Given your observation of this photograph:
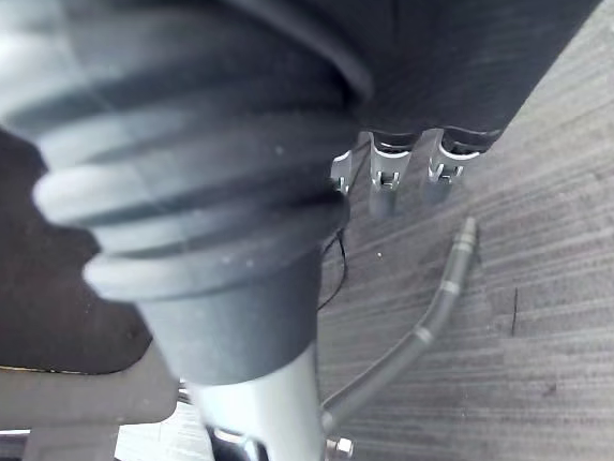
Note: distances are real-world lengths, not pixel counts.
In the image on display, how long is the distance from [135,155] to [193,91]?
1.1 centimetres

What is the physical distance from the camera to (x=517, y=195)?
49.9 centimetres

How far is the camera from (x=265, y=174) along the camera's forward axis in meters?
0.046

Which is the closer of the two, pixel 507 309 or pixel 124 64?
pixel 124 64

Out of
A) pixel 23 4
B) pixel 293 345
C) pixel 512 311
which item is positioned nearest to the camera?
pixel 23 4

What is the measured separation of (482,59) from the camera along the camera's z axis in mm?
65

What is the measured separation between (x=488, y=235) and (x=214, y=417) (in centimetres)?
54.2

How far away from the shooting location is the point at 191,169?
43 mm

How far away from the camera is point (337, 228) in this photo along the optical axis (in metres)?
0.060

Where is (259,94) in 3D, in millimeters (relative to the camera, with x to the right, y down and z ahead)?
(-6, -18, 45)

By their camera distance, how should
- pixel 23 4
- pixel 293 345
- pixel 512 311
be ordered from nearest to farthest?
1. pixel 23 4
2. pixel 293 345
3. pixel 512 311

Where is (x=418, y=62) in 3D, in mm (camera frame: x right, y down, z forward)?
(21, -32, 63)

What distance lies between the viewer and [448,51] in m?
0.062

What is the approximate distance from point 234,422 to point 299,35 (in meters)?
0.068

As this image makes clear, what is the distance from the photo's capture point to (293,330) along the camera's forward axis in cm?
5.9

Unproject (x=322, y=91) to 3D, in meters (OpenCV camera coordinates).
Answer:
(0.002, -0.021, 0.051)

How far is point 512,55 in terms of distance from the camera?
0.215 feet

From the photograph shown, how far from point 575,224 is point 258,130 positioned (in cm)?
54.5

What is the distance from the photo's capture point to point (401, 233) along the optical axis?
0.614m

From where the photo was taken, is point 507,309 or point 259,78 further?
point 507,309

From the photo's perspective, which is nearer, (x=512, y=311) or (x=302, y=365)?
(x=302, y=365)

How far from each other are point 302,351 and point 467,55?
0.065 metres

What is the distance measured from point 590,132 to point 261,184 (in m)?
0.589
